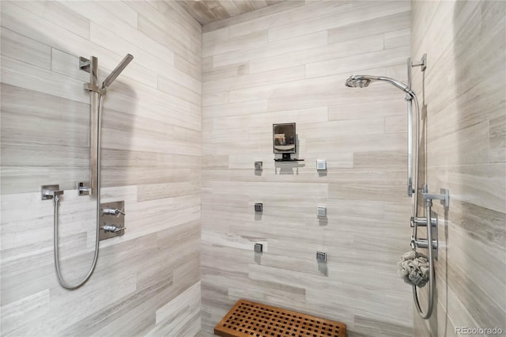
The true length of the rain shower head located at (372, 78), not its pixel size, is 0.3 metres.
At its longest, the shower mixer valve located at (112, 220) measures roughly 0.2 metres.
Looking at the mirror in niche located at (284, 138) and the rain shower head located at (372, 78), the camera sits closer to the rain shower head.
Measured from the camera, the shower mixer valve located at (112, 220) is 1.5 metres away.
